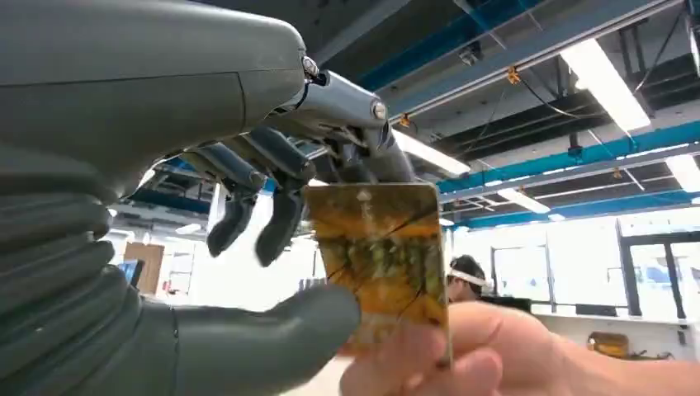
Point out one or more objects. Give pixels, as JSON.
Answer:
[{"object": "card", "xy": [384, 264]}]

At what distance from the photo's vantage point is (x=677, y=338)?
6.041ft
